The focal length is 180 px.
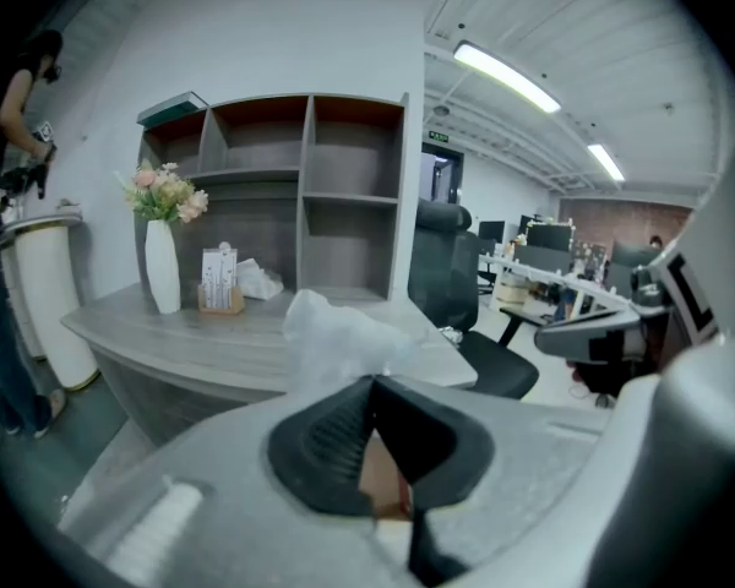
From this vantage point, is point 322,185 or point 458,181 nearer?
point 322,185

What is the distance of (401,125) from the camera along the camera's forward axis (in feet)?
1.260

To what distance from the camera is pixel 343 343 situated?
117 mm

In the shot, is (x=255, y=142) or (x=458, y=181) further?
(x=458, y=181)

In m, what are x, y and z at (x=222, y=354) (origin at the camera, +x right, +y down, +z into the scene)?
(-0.218, 0.094, 0.230)

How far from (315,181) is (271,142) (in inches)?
7.94

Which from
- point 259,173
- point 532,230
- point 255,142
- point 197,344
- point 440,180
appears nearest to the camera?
point 197,344

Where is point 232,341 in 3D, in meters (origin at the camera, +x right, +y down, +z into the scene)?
(-0.226, 0.081, 0.265)

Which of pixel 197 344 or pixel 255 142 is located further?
pixel 255 142

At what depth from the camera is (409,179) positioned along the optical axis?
53.0 centimetres

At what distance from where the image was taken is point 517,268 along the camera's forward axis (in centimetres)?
188.4

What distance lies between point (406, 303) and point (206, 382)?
47.0 centimetres

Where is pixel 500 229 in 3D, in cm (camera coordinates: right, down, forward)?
(190.1, -90.2, 222.6)

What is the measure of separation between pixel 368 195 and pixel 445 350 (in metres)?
0.477

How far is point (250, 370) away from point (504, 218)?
13.746 feet

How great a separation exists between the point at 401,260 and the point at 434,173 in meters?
3.488

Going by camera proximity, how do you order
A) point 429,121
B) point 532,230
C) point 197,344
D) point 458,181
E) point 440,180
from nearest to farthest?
1. point 197,344
2. point 532,230
3. point 429,121
4. point 458,181
5. point 440,180

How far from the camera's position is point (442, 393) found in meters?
0.080

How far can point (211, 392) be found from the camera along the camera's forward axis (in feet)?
0.612

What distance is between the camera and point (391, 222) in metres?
0.492

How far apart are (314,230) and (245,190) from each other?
0.260 metres

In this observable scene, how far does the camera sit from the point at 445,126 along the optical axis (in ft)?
6.950

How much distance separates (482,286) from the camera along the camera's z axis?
117.54 inches
